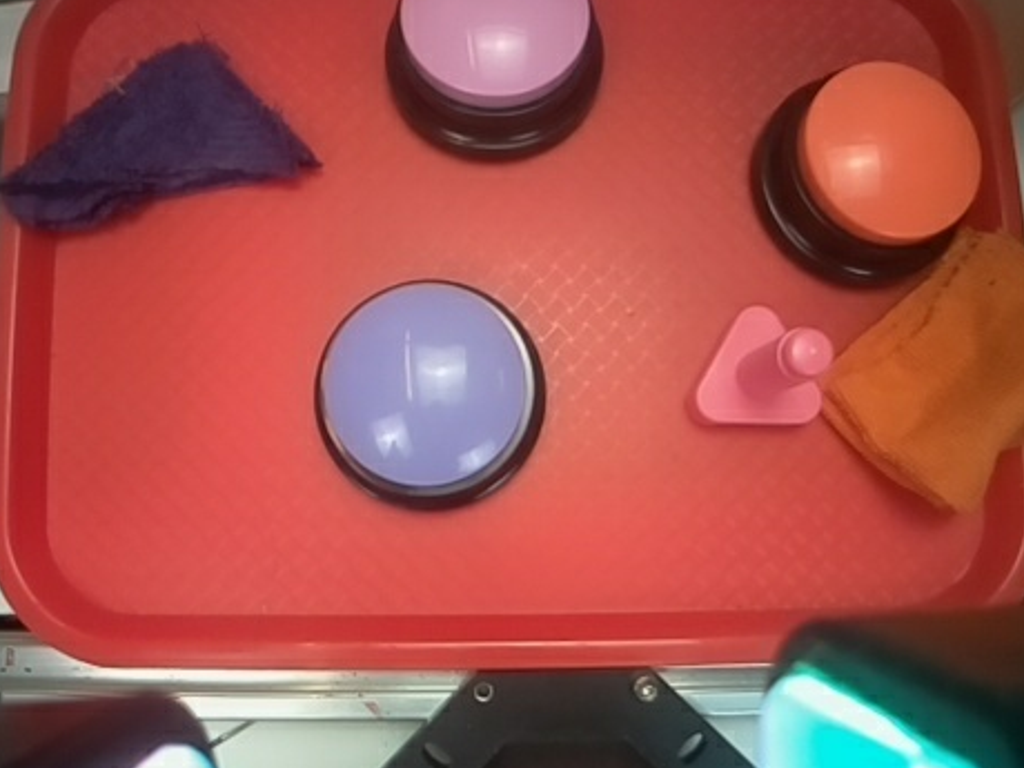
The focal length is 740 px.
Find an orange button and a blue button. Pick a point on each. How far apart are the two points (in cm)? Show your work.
Orange button: at (891, 150), depth ≈ 26.2 cm
Blue button: at (426, 390), depth ≈ 25.4 cm
Offset across the image ≈ 19.2 cm
Depth offset = 26.2 − 25.4 = 0.8 cm
Distance = √(offset across the image² + depth offset²) = √(19.2² + 0.8²) = 19.2 cm
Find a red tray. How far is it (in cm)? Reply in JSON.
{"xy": [497, 631], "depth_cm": 27.5}
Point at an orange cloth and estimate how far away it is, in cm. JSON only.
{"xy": [996, 366], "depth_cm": 27.0}
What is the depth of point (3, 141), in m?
0.282
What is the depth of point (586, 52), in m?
0.269
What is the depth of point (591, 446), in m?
0.288
